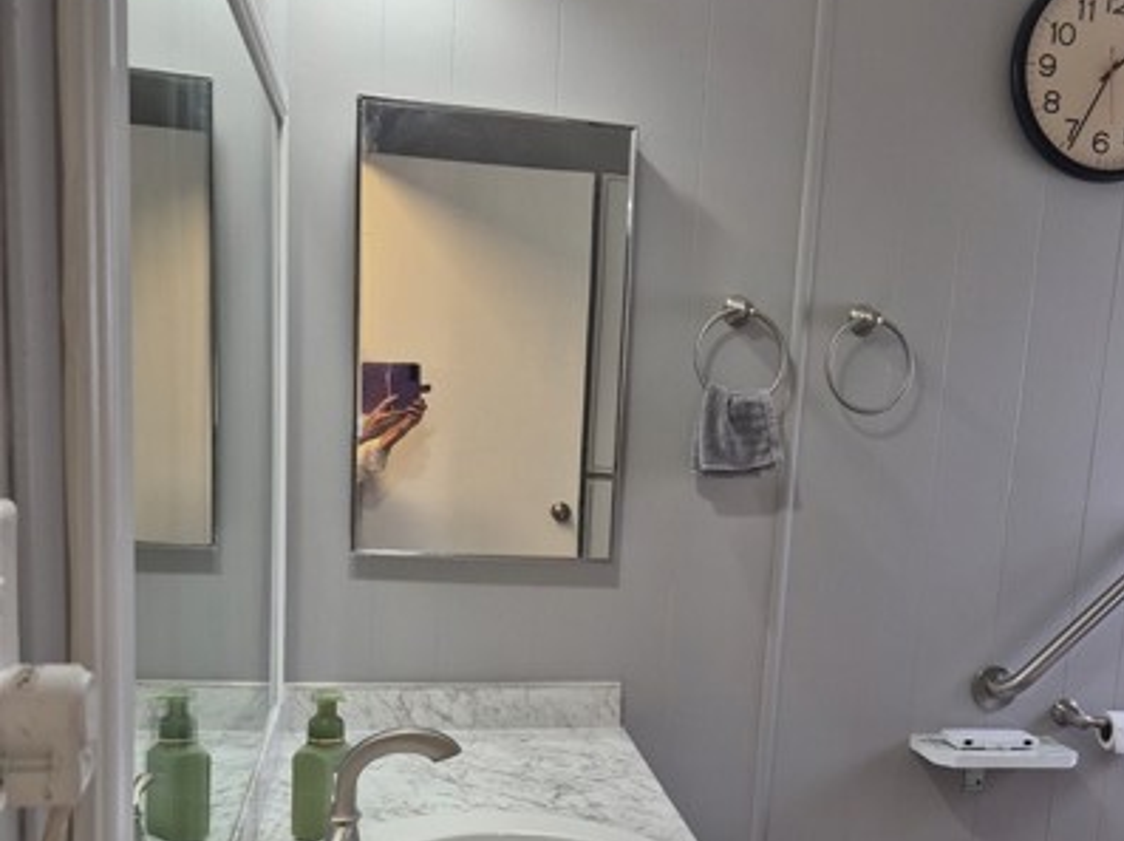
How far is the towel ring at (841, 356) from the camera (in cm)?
193.9
